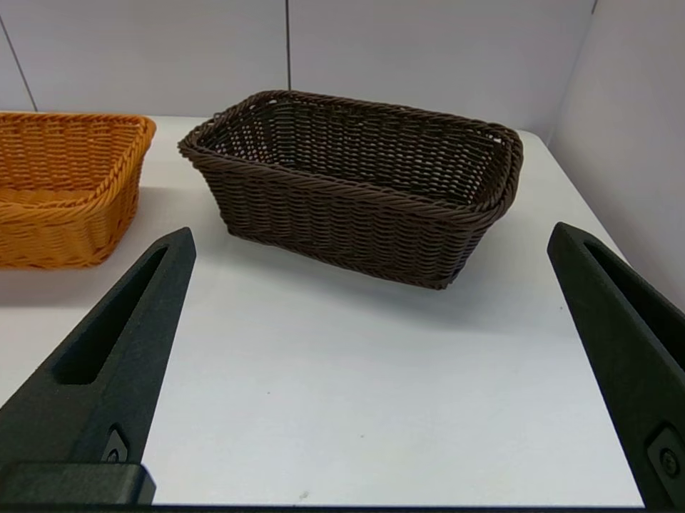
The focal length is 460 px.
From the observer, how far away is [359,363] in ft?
1.076

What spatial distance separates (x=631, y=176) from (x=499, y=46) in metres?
0.250

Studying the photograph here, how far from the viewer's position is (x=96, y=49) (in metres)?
0.640

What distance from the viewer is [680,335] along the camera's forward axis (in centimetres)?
8.7

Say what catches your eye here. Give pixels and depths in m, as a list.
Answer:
- dark brown basket [355,192]: 0.337 m
- white bench [314,399]: 0.302 m

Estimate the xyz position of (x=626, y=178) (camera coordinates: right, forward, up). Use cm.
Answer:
(31.2, 51.3, 8.6)

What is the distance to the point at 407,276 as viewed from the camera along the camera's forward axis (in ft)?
1.263

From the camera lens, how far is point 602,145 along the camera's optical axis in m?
0.561

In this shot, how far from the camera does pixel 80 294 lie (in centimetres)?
37.4

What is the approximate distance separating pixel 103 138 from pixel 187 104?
0.788 feet

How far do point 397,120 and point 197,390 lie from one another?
325 mm

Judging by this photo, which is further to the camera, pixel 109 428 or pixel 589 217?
pixel 589 217

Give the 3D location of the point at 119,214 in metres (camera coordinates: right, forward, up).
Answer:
(-0.204, 0.414, 0.038)

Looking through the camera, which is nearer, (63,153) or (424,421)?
(424,421)

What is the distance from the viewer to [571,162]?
637mm

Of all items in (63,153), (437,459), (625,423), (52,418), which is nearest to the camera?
(52,418)

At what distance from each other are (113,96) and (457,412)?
668 millimetres

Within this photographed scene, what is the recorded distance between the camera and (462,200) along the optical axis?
19.34 inches
